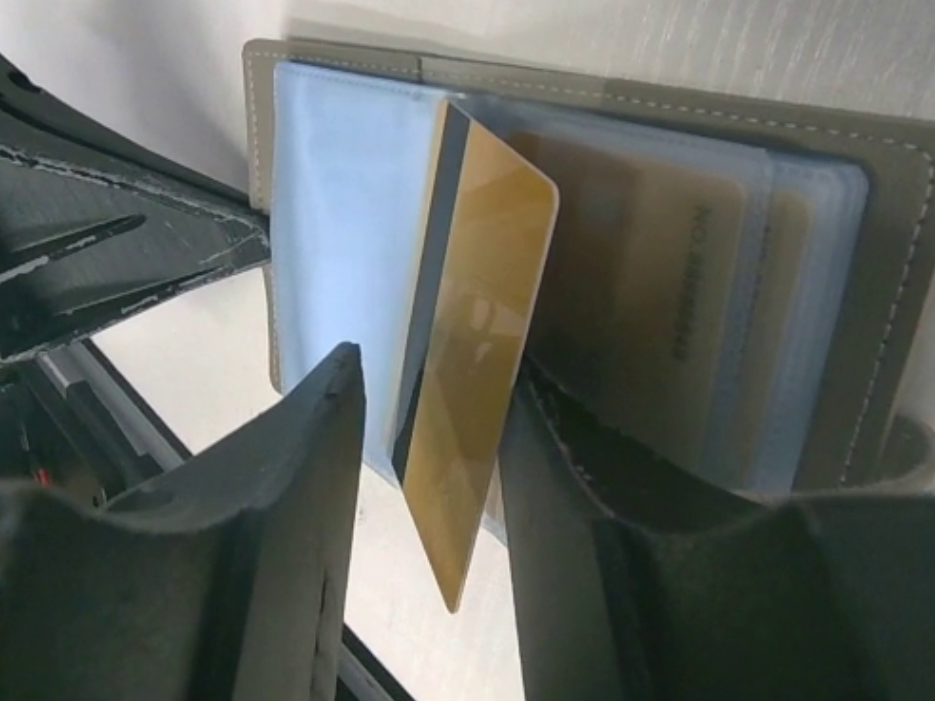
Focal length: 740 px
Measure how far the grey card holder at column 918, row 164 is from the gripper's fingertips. 0.090m from the fingertips.
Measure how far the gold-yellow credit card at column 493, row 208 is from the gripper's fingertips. 0.041m from the fingertips.
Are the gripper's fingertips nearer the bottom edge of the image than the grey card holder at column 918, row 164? Yes.
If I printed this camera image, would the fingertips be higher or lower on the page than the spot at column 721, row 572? In the camera image, the fingertips appear higher than the spot at column 721, row 572.
